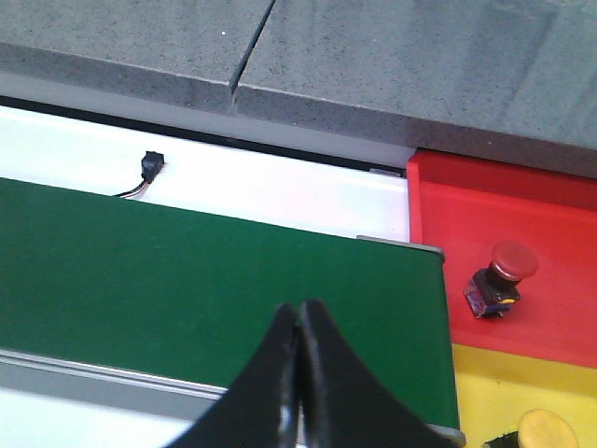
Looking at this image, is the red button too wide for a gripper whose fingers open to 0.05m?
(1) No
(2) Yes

(1) No

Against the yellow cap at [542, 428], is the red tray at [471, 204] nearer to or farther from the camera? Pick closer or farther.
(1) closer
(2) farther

(2) farther

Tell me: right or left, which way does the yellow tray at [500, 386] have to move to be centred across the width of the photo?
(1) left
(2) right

(1) left

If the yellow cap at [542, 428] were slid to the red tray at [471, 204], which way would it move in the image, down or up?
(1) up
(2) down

(1) up

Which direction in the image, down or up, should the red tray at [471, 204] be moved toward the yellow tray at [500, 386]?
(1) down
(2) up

(1) down

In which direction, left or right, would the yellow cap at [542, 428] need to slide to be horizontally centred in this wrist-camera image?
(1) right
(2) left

(2) left

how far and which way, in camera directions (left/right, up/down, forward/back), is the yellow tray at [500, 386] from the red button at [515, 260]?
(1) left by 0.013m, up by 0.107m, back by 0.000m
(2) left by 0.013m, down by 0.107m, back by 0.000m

(2) left by 0.013m, down by 0.107m, back by 0.000m

